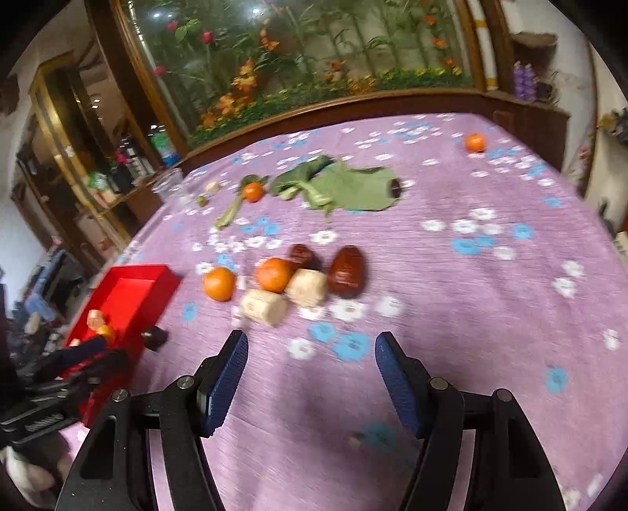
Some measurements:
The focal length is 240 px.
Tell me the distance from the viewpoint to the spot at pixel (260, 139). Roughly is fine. 116 cm
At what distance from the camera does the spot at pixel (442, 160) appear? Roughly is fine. 30 cm
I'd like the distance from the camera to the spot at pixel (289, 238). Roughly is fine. 27 cm
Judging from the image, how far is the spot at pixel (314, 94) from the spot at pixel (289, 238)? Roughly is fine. 115 cm
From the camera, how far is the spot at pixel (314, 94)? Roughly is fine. 101 cm
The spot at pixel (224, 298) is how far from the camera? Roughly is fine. 23 cm
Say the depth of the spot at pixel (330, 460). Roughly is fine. 12 cm
